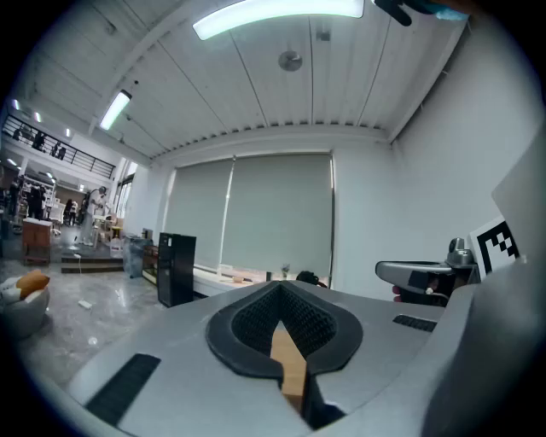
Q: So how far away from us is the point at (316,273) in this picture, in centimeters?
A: Around 165.2 centimeters
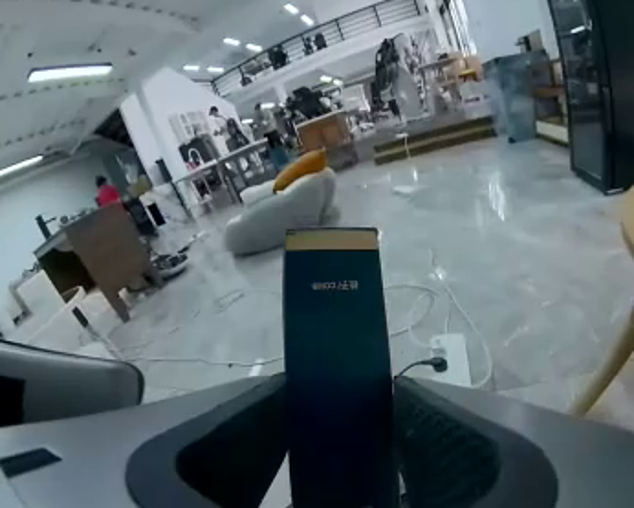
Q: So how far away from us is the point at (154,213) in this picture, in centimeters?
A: Around 447.8 centimeters
